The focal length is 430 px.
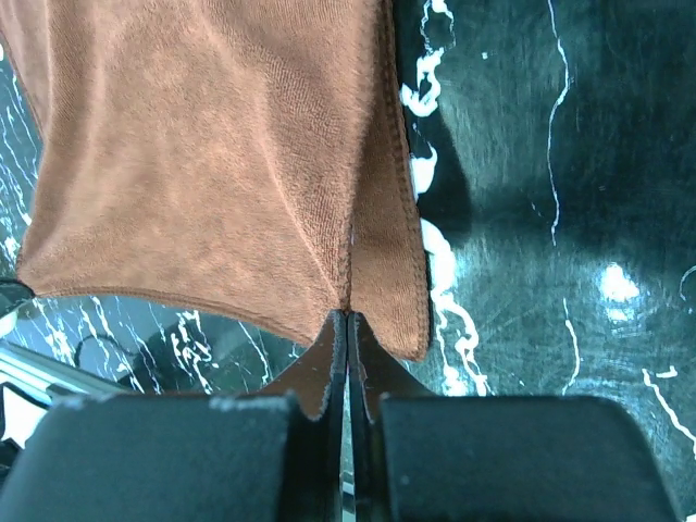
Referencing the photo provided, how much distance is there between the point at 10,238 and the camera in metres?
0.434

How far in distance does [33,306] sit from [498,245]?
53.0 centimetres

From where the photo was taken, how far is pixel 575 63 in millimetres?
132

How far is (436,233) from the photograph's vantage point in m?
0.181

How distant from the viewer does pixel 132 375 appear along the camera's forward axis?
41.4 centimetres

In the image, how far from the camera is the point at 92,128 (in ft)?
0.867

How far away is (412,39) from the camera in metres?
0.154

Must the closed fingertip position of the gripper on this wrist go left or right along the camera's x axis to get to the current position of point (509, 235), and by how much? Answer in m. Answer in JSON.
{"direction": "right", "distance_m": 0.063}

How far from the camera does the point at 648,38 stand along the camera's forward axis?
0.397 feet

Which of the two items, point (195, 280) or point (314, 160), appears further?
point (195, 280)

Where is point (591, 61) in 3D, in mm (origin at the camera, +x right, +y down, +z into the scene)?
(74, -63, 130)

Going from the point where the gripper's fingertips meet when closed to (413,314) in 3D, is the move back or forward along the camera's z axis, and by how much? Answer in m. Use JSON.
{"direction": "forward", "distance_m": 0.050}

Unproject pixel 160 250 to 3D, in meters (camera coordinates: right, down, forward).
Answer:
(-0.123, -0.010, 0.272)

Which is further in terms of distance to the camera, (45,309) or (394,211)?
(45,309)

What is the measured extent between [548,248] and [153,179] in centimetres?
21.9

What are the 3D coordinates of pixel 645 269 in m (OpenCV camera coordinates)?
(0.101, 0.001, 0.145)

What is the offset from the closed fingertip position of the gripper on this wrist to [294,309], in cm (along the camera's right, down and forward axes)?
(-3.0, 0.5, 8.4)

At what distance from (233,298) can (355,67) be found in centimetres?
15.2

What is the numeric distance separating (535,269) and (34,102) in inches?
13.50

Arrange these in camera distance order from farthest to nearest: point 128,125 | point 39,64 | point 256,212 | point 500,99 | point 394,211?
point 39,64 → point 128,125 → point 256,212 → point 394,211 → point 500,99

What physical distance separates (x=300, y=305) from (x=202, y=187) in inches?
3.33

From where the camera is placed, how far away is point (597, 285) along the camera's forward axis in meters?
0.156

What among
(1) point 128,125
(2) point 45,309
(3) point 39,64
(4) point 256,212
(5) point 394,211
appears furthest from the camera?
(2) point 45,309

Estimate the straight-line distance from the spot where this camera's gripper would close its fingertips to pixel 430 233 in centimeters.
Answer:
5.9

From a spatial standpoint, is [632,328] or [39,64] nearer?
[632,328]

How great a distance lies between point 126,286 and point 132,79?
138mm

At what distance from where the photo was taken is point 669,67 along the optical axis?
0.121 metres
